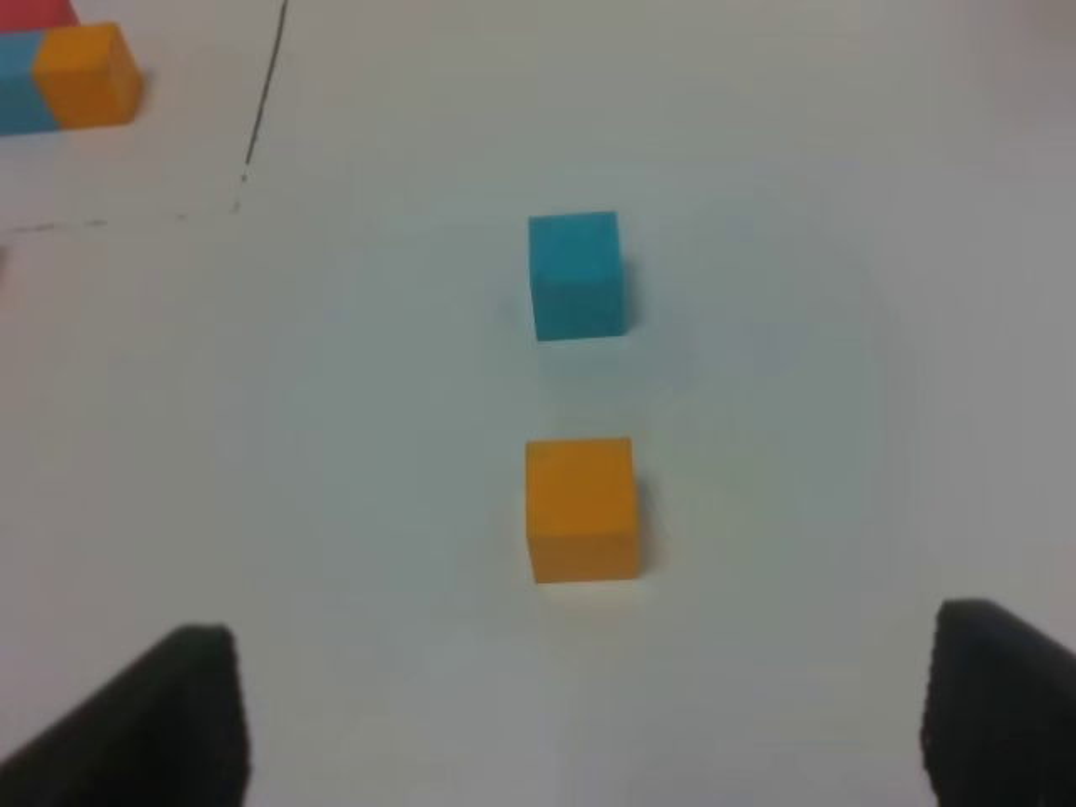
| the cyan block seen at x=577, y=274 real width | 4.1 cm |
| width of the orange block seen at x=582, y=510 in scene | 4.0 cm |
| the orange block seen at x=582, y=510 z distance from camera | 36.3 cm |
